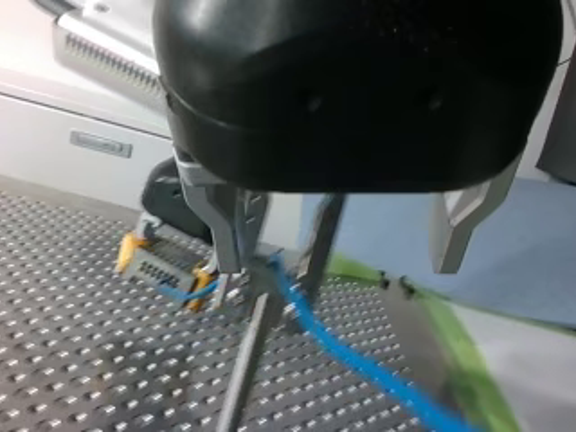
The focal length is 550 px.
**Question:** Between the point at (562, 261) and the point at (47, 265), which is at greater depth?
**Answer:** point at (562, 261)

**Question:** Please determine whether the point at (117, 125) is closer to the camera than the point at (344, 332).
**Answer:** Nope

**Question:** For this image, is the point at (188, 344) less than 0.9 m away from the camera?
**Answer:** Yep

